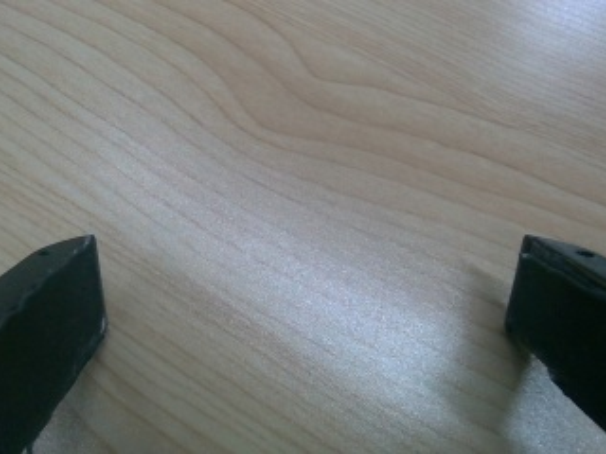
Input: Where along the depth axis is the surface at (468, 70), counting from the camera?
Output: 13.3 cm from the camera.
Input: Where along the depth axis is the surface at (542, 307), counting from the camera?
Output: 8.0 cm from the camera.
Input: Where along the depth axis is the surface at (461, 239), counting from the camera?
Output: 11.0 cm from the camera.
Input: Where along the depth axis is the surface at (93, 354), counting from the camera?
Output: 9.0 cm from the camera.
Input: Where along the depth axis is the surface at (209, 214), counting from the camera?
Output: 10.6 cm from the camera.
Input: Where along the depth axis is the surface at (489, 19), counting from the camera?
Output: 14.3 cm from the camera.
